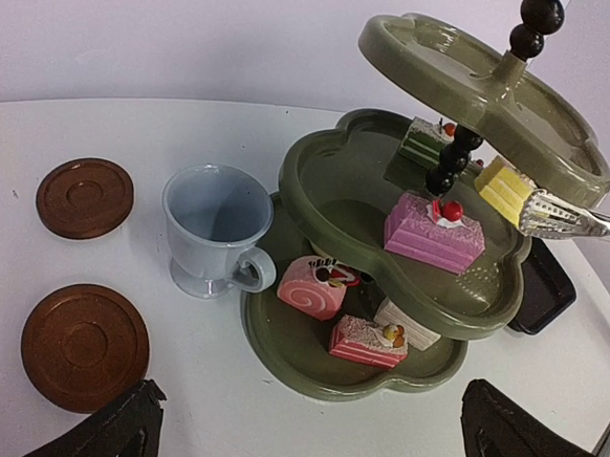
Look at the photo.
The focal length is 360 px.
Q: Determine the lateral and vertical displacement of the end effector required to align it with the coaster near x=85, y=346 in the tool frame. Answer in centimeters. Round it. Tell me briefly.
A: Go 18 cm left and 10 cm down.
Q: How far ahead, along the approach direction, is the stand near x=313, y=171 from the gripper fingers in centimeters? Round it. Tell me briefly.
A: Roughly 20 cm.
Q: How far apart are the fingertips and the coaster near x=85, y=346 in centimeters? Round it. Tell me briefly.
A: 23 cm from the fingertips.
